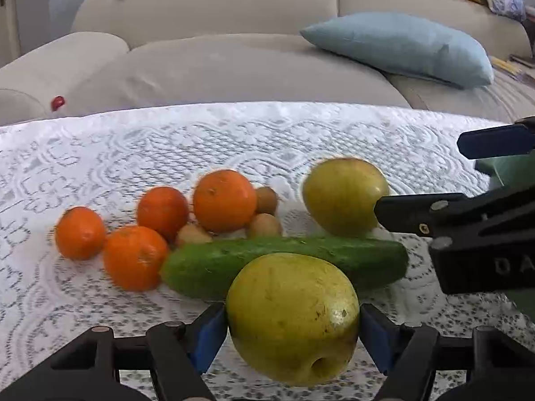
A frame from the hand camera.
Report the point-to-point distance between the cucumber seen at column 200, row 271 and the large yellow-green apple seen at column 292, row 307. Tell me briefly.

approx 9.0 cm

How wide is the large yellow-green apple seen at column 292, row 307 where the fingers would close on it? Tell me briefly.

Approximately 5.3 cm.

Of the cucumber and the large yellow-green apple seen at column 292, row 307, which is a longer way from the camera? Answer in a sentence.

The cucumber is farther.

